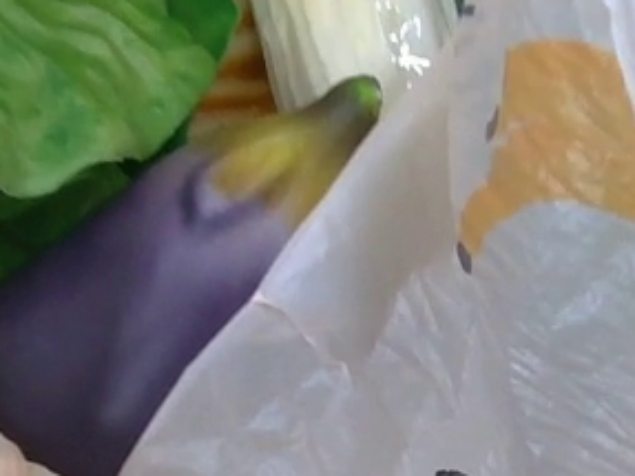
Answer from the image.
depth from camera for the point at (180, 218)
[inches]
Approx. 7.2 inches.
depth from camera for the point at (439, 348)
[inches]
Approx. 7.4 inches.
depth from camera for the point at (175, 439)
[inches]
Approx. 7.3 inches.
depth from camera for the point at (571, 25)
[inches]
Approx. 5.6 inches.
depth from camera for the point at (94, 368)
[inches]
Approx. 7.5 inches.
depth from camera for the point at (406, 204)
[inches]
Approx. 7.3 inches.
